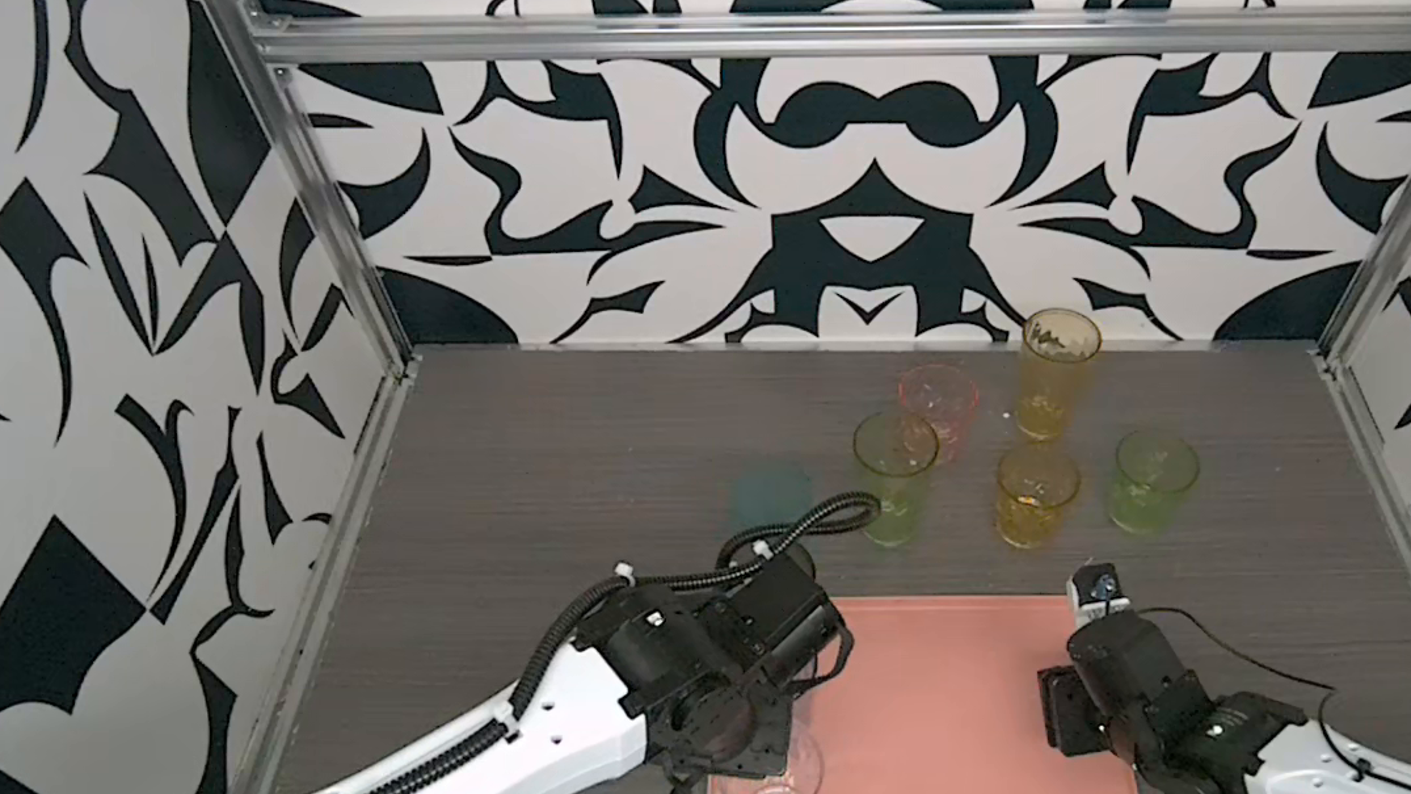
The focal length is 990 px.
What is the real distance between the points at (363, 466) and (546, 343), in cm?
26.7
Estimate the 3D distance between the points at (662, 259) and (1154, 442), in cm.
60.1
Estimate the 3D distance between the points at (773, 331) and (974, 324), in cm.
25.8
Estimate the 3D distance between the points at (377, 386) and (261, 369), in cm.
26.5
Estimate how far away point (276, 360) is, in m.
1.032
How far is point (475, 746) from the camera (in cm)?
46.0
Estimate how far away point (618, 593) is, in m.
0.563
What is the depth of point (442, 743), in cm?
46.8
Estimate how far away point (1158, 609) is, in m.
0.788
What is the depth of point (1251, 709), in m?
0.646
